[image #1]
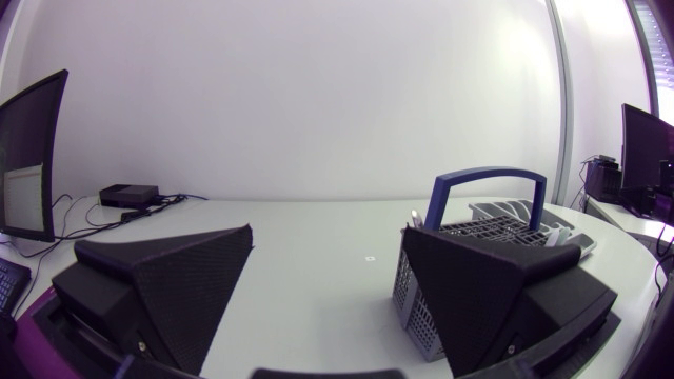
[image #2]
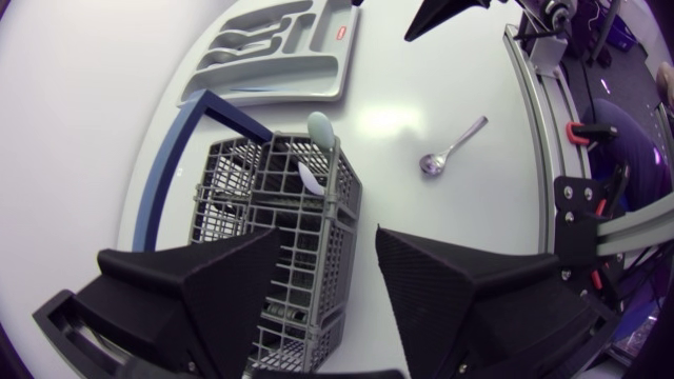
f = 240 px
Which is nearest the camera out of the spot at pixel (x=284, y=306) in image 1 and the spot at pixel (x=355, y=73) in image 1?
The spot at pixel (x=284, y=306) in image 1.
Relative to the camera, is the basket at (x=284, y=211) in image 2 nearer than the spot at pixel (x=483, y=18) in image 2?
Yes.
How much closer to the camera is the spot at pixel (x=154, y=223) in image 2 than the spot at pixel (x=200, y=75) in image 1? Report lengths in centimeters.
58.2 cm.
